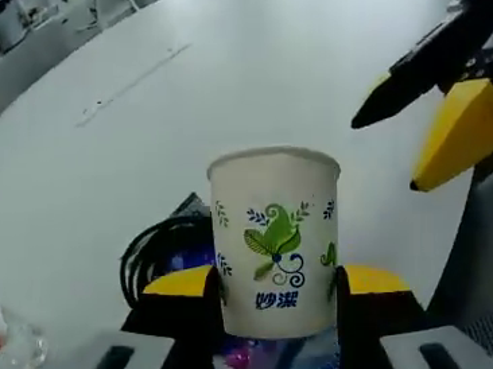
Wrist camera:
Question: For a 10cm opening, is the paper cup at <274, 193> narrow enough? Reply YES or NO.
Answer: YES

